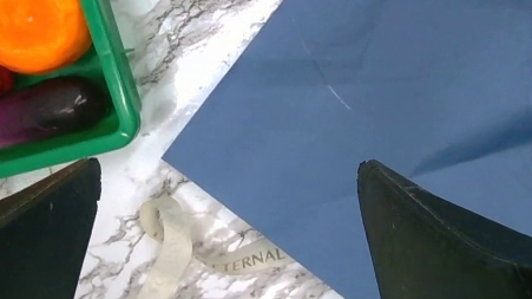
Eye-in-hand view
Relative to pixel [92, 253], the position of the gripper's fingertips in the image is higher.
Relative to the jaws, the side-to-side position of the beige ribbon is 5.6 cm left.
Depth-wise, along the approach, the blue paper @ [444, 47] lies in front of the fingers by 17.2 cm.
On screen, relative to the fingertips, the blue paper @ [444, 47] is higher.
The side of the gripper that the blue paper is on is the right.
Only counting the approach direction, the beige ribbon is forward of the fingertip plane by 8.1 cm.
